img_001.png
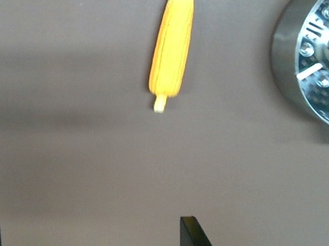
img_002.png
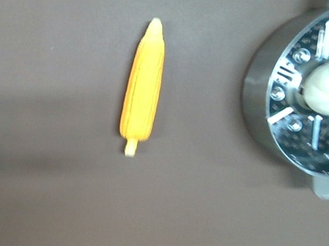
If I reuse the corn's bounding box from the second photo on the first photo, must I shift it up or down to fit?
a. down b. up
b
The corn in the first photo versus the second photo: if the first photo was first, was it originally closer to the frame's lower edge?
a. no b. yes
a
